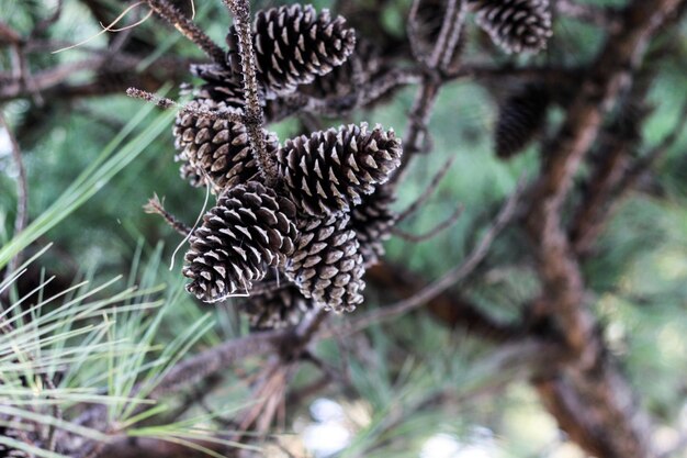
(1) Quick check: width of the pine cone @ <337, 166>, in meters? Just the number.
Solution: 0.048
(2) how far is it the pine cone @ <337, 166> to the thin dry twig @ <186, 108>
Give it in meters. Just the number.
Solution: 0.095
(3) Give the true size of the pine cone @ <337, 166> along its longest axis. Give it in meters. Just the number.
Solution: 0.071
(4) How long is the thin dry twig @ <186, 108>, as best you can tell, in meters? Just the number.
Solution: 0.068
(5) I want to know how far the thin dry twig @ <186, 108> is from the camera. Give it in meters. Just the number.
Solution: 0.594
